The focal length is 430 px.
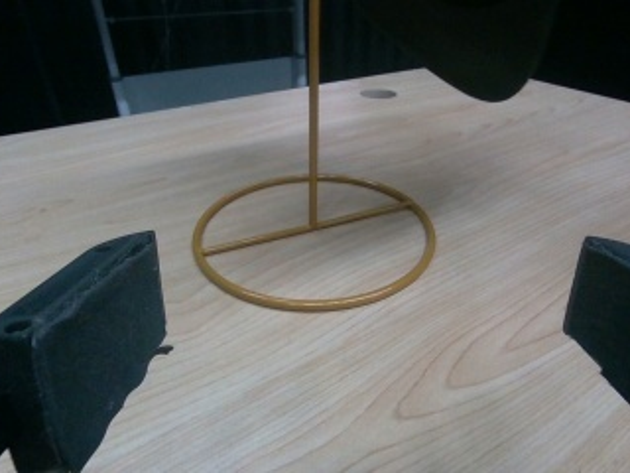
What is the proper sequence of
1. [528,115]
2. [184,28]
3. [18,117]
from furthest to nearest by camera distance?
1. [184,28]
2. [18,117]
3. [528,115]

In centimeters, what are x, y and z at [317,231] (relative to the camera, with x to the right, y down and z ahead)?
(0.2, -0.3, 28.8)

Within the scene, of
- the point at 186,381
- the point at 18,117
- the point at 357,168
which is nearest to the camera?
the point at 186,381

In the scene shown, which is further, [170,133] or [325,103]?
[325,103]

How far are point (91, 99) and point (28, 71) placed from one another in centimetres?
20.7

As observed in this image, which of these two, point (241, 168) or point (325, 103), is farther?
point (325, 103)

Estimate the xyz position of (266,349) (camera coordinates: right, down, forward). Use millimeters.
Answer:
(-23, 54, 203)

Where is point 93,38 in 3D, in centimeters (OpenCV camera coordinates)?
(-75.9, -67.9, 146.4)

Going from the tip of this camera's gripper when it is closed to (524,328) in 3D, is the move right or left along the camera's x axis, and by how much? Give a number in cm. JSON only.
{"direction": "right", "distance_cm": 9.3}

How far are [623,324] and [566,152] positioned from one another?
0.387 m

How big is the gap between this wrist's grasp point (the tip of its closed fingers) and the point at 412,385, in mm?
97

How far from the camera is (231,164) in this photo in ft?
1.274

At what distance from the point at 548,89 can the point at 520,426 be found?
0.570 metres

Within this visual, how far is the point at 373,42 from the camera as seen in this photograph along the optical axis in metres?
2.387

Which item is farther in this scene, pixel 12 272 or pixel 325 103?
pixel 325 103

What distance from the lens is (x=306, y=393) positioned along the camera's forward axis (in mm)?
182

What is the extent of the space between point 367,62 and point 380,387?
2.502m

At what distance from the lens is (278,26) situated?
193.1 centimetres

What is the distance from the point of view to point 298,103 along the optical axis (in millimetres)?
544

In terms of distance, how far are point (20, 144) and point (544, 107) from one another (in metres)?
0.597

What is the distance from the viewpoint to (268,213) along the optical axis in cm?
30.9

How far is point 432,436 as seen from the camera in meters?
0.164

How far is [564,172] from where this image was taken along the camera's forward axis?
1.203ft

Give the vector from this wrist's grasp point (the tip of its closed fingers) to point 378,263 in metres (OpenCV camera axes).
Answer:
(0.026, 0.010, 0.145)

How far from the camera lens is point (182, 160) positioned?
1.306 feet

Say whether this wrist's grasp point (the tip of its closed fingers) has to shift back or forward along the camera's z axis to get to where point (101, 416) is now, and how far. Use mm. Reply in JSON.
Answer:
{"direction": "back", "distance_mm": 42}

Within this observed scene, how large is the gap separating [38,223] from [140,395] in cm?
18.9
